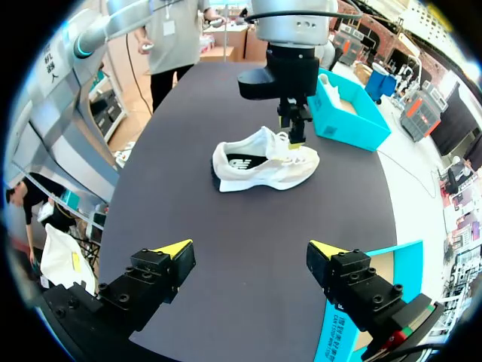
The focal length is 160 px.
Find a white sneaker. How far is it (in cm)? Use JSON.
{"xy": [233, 175], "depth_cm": 34.0}
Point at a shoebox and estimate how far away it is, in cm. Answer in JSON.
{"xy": [358, 124], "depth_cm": 42.9}
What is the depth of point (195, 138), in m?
0.467
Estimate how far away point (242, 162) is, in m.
0.389
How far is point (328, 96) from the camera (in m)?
0.421
